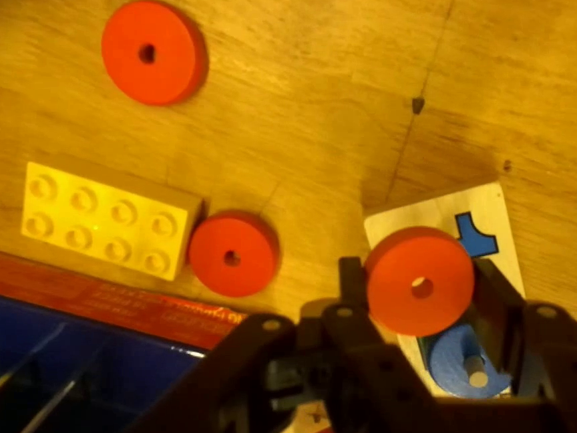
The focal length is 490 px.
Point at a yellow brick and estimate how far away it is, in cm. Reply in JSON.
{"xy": [102, 213], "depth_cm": 19.0}
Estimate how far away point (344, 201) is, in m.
0.200
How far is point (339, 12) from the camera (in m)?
0.178
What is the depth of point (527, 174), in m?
0.190
